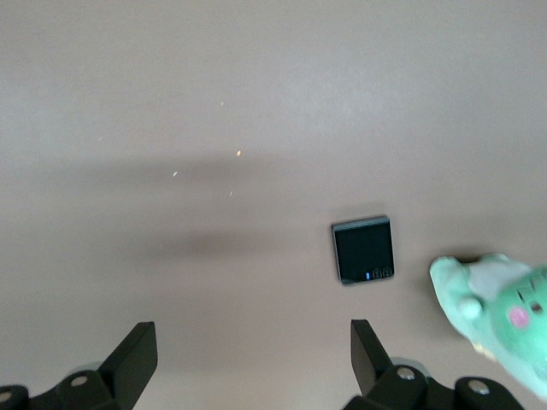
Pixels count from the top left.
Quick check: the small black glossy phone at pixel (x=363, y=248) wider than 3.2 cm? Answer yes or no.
Yes
